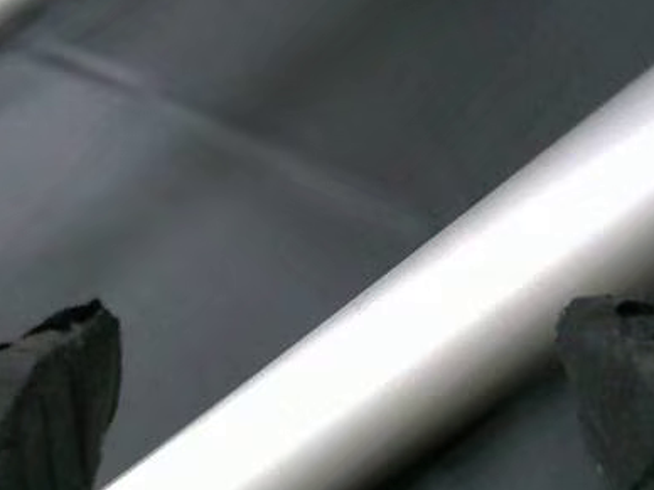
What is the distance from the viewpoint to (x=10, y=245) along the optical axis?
1.058 feet

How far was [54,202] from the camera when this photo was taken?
0.328 m

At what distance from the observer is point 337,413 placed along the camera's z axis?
0.155m

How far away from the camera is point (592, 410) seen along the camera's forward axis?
0.095 metres

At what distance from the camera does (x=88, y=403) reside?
0.291ft

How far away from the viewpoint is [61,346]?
0.269 feet

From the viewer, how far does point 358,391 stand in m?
0.155

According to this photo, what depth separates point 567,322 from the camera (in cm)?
10.1

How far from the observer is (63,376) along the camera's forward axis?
0.080m

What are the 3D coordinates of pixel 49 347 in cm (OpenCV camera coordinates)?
(-3.4, 1.3, 8.0)
